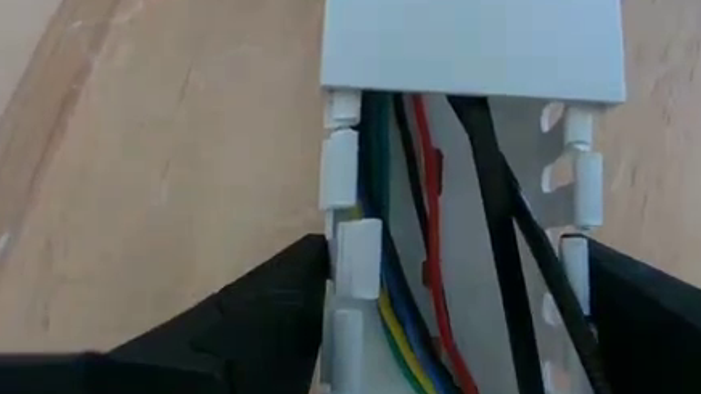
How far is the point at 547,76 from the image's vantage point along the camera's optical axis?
9.0 centimetres

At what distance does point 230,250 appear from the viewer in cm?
14.3

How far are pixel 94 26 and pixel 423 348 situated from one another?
12.7 centimetres

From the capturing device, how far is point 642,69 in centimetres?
15.5

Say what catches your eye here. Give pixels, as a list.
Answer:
- cables (436, 277)

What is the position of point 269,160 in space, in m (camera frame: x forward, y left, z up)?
(0.146, 0.022, 0.010)

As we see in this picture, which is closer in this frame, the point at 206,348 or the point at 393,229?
the point at 206,348

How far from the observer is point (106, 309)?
14.0 centimetres

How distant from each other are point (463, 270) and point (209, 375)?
9.3 cm

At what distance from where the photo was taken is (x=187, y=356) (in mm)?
61

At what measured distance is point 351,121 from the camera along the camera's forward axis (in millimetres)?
91

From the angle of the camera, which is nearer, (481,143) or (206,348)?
(206,348)

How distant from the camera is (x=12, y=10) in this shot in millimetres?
149

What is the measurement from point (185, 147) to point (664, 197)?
14.0 cm

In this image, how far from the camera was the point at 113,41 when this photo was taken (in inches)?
5.88

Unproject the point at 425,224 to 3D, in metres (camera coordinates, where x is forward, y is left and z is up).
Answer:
(0.136, -0.020, -0.007)

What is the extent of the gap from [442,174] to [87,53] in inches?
4.14
